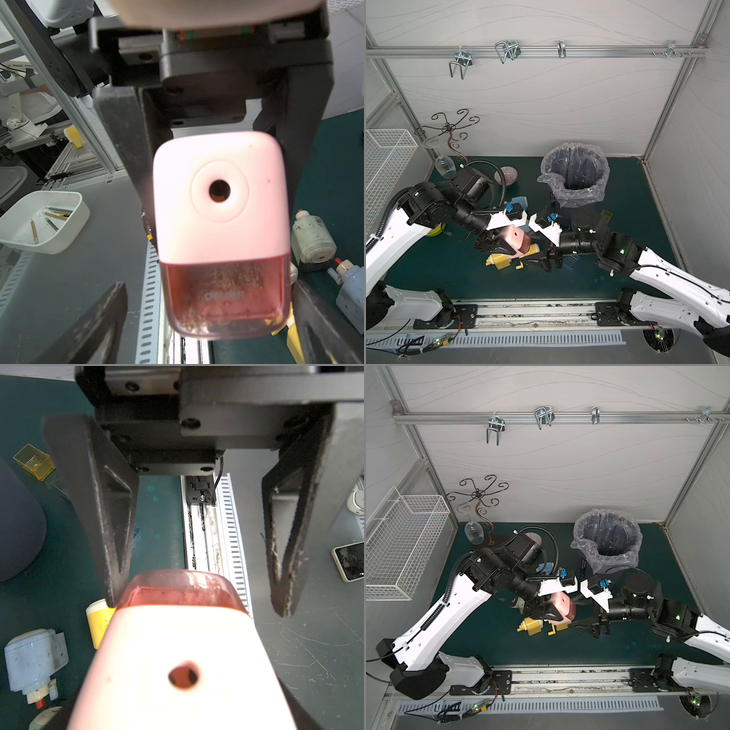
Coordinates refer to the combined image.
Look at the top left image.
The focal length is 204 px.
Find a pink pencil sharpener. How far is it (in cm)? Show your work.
Location: (218, 195)
Edge pixels: (157, 241), (290, 230)
Apparent size = √((290 − 157)² + (241 − 230)²) = 133 px
Physical size ≈ 5.1 cm
Depth = focal length × physical size ÷ apparent size = 204 × 5.1 ÷ 133 = 7.8 cm
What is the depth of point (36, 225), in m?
0.633
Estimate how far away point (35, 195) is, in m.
0.655
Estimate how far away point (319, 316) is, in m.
0.077
